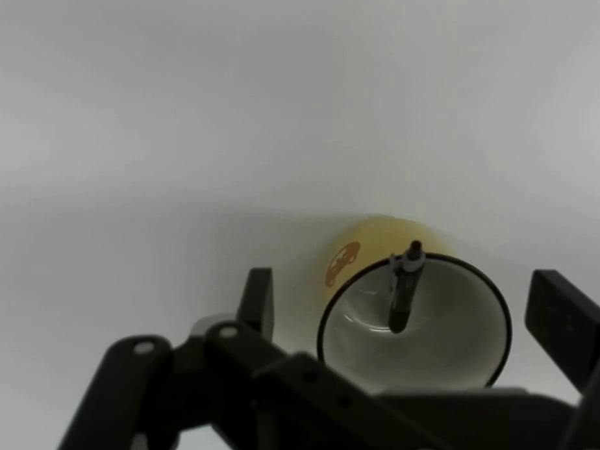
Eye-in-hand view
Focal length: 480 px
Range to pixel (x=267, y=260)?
Approx. 30.4 cm.
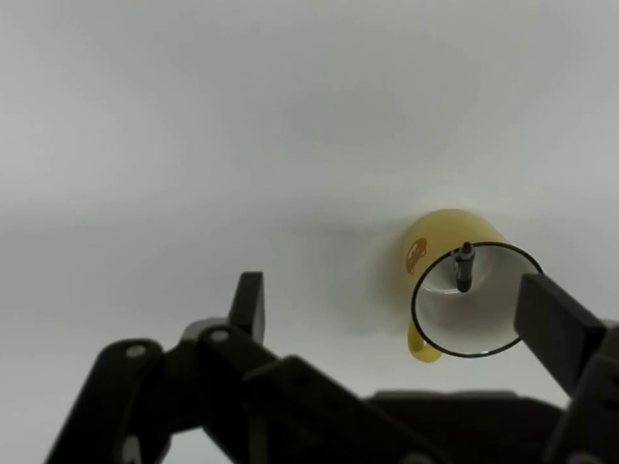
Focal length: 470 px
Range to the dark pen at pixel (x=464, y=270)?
Approx. 34.5 cm.
